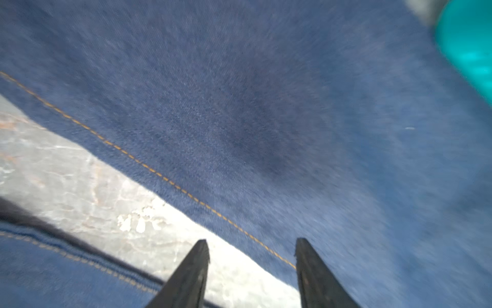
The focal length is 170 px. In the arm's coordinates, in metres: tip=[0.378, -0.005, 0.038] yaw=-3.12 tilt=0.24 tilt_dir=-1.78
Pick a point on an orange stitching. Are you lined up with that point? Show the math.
Orange stitching: at (47, 104)
Where the gripper would land: (244, 219)
Offset right in the image ≈ -0.112 m
Offset up in the image ≈ 0.074 m
Image right, in the arm's axes = (cos(yaw), sin(yaw)) = (cos(-3.12), sin(-3.12)) = (-1.000, -0.022)
Image up, in the arm's axes = (-sin(yaw), cos(yaw)) = (0.022, -1.000)
Move = offset right * image right + offset up * image up = -0.112 * (-1.000, -0.022) + 0.074 * (0.022, -1.000) = (0.114, -0.072) m
Target = tip + move = (0.378, -0.005) + (0.114, -0.072) = (0.492, -0.077) m
Distance to move = sqrt(0.114^2 + (-0.072)^2) = 0.135 m
Lined up (within 0.02 m)? 0.135 >= 0.02, so no
